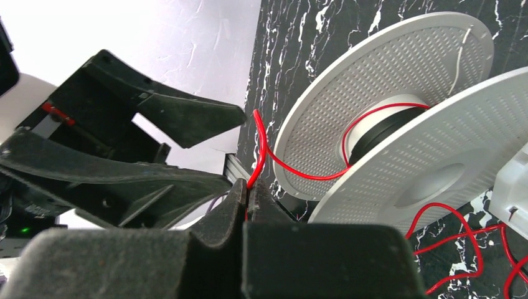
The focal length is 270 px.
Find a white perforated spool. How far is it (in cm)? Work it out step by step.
Location: (400, 62)
Opposite edges: (275, 154), (482, 23)
Apparent size = sqrt((482 - 275)^2 + (154 - 23)^2) = 245 px
True size ≈ 16.3 cm
Depth = focal length * true size / apparent size = 270 * 16.3 / 245 = 18.0 cm
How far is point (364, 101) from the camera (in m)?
0.20
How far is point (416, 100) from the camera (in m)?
0.20
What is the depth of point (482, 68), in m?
0.21
